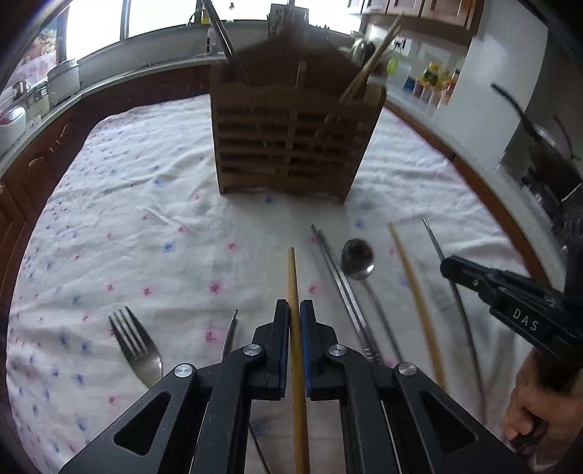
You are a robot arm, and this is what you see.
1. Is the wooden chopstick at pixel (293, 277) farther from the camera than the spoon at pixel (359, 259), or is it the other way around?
Between the wooden chopstick at pixel (293, 277) and the spoon at pixel (359, 259), the greater distance from the camera belongs to the spoon.
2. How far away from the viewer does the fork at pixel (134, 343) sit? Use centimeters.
Seen from the camera, the fork at pixel (134, 343) lies at a depth of 11.9 cm.
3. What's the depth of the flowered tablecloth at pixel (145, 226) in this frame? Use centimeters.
Relative to the camera, the flowered tablecloth at pixel (145, 226) sits at a depth of 18.1 cm.
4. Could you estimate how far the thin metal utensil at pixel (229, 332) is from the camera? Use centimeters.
The thin metal utensil at pixel (229, 332) sits 14.3 cm from the camera.
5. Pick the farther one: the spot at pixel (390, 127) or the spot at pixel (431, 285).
Of the spot at pixel (390, 127) and the spot at pixel (431, 285), the more remote from the camera is the spot at pixel (390, 127).
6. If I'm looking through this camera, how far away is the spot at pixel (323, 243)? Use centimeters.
By my estimate, the spot at pixel (323, 243) is 20.2 cm from the camera.
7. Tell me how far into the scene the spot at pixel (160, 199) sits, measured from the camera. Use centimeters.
The spot at pixel (160, 199) lies at roughly 20.4 cm from the camera.
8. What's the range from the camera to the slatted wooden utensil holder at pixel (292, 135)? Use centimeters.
The slatted wooden utensil holder at pixel (292, 135) lies at roughly 17.8 cm from the camera.
